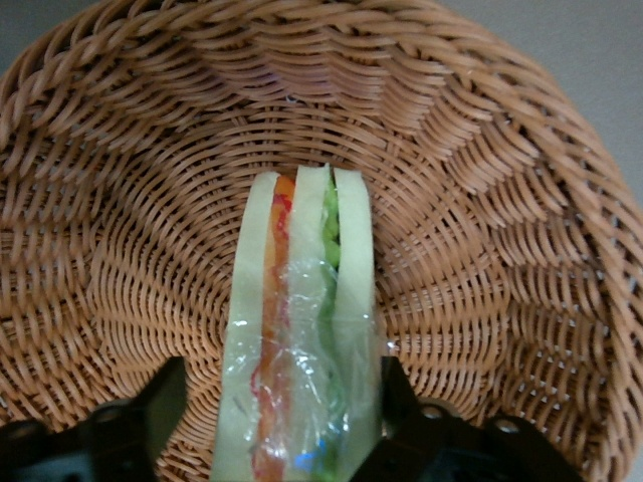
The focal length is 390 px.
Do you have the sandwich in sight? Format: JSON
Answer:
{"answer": true}
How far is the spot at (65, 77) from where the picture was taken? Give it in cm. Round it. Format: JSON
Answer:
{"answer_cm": 14}
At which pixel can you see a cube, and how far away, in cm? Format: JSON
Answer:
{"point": null, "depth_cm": null}
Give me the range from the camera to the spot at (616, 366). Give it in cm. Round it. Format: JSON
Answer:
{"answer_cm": 14}
